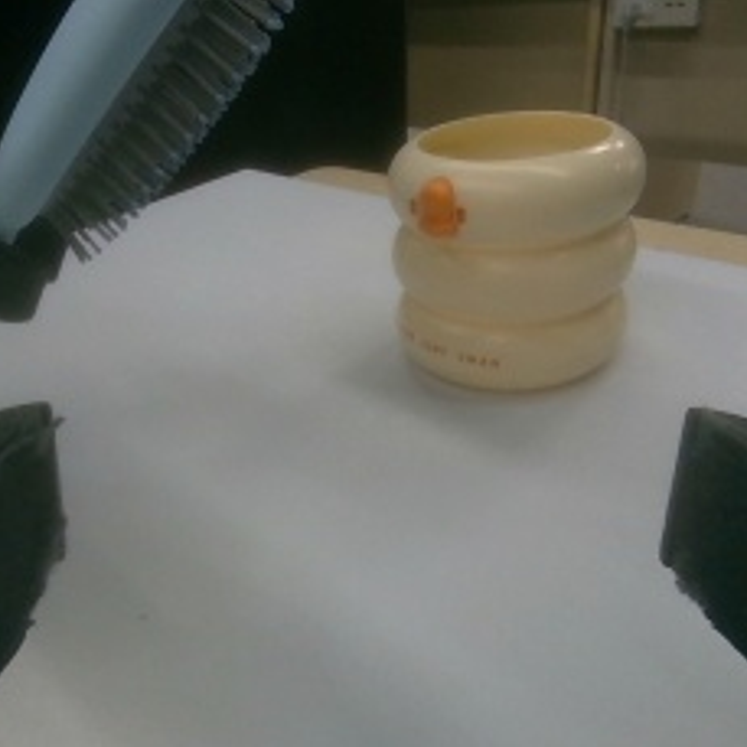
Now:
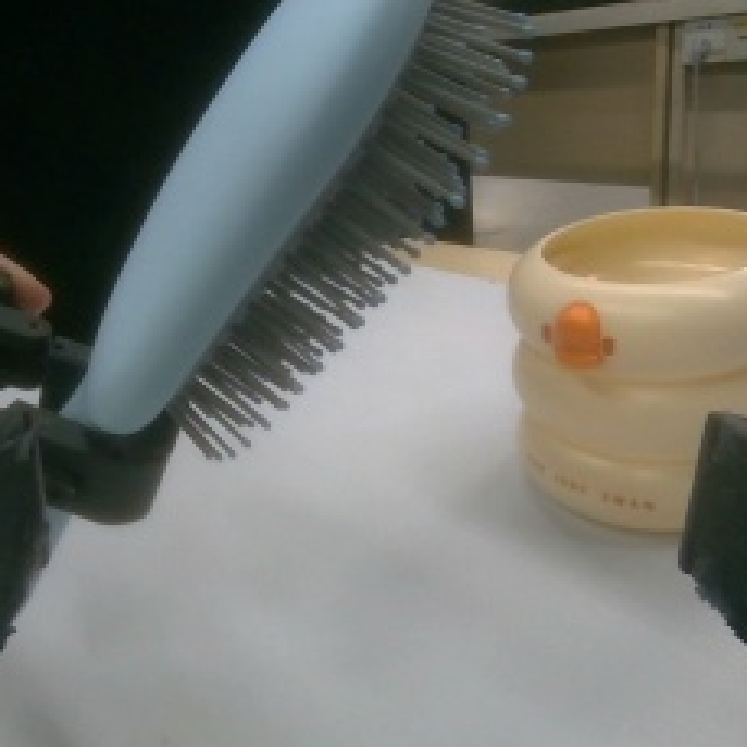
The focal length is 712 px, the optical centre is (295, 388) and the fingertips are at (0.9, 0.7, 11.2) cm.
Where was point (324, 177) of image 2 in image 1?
out of view
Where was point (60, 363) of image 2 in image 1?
out of view
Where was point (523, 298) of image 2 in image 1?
[398, 181]
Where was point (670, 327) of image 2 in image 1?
[513, 200]
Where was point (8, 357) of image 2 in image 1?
out of view
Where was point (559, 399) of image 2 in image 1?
[427, 274]
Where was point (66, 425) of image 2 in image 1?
out of view
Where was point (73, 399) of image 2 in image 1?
out of view
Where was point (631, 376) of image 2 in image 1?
[482, 246]
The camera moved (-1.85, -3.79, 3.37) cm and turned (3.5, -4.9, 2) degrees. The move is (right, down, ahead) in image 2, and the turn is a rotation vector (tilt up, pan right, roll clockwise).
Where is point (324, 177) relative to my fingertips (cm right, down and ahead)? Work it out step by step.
In image 1: out of view, so can't triangulate
Depth by eye ≈ 12.0 cm
Right of the camera = (x − centre x) × depth ÷ focal length = (324 − 295) × 12.0 ÷ 712 = 0.5 cm
Down from the camera = (y − centre y) × depth ÷ focal length = (177 − 388) × 12.0 ÷ 712 = -3.6 cm
Offset = (right, down, depth) − fingertips = (0.5, -3.6, 12.0) − (0.9, 0.7, 11.2) = (-0.4, -4.3, 0.8) cm
If I closed now, would that point be between the fingertips? no
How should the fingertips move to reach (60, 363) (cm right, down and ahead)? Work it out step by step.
In image 1: out of view, so can't triangulate
Depth by eye ≈ 18.7 cm
Right of the camera = (x − centre x) × depth ÷ focal length = (60 − 295) × 18.7 ÷ 712 = -6.2 cm
Down from the camera = (y − centre y) × depth ÷ focal length = (363 − 388) × 18.7 ÷ 712 = -0.7 cm
Offset = (right, down, depth) − fingertips = (-6.2, -0.7, 18.7) − (0.9, 0.7, 11.2) = (-7.1, -1.4, 7.5) cm
If I closed now, would that point be between the fingertips? no
